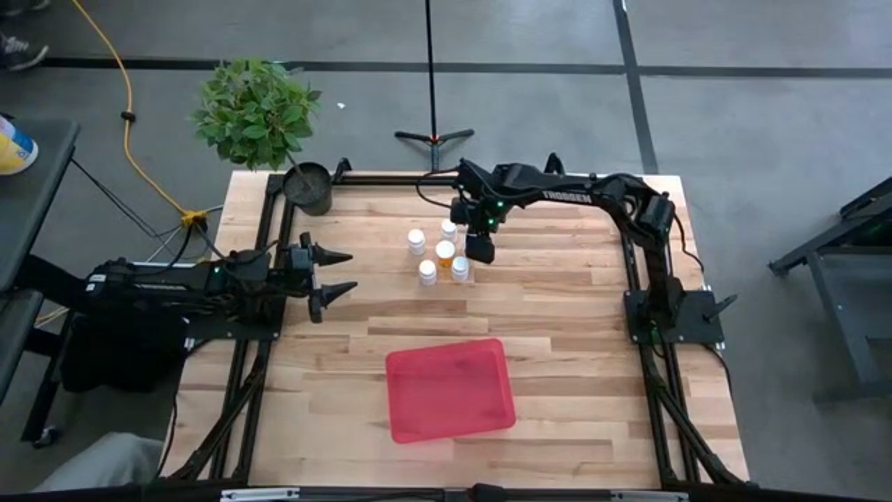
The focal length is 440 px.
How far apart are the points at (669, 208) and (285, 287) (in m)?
0.70
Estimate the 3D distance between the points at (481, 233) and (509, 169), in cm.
17.5
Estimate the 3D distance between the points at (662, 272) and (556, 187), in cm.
26.3
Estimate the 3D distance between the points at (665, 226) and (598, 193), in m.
0.12
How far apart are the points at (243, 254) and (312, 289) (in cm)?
14.8
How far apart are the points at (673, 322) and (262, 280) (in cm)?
81.8
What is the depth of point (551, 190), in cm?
78.3
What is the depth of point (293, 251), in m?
0.81
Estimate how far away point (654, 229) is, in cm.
71.8
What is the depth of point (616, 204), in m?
0.72
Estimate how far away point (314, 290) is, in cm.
84.9
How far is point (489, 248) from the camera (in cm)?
94.8
